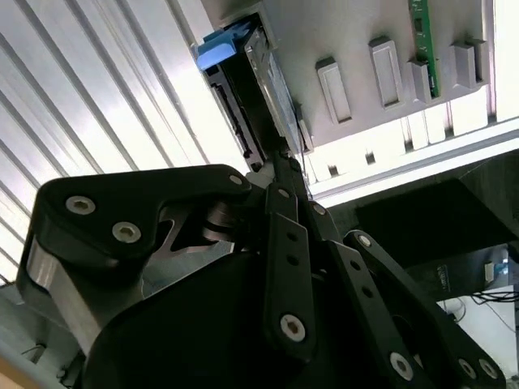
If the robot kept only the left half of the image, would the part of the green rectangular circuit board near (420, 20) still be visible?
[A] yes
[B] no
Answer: B
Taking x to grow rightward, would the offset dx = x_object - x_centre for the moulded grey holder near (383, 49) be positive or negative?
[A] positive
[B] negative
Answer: A
